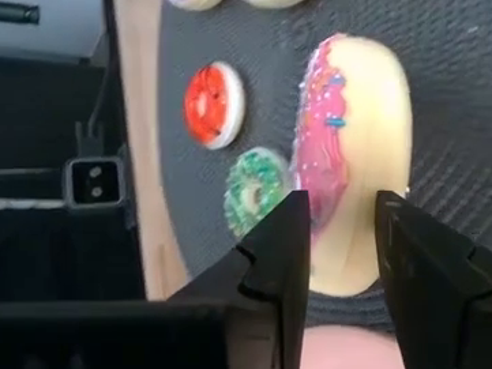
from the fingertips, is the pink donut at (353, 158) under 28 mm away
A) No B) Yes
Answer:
B
